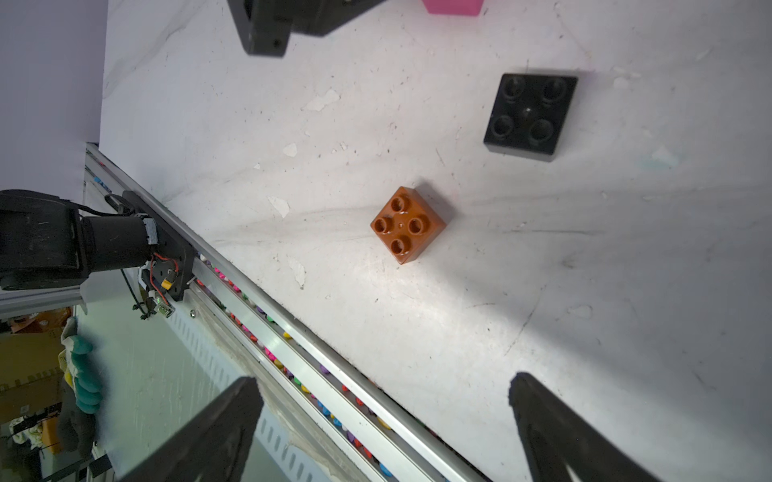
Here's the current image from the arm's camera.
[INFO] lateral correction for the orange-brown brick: right
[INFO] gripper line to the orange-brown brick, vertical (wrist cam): up: 0.022 metres
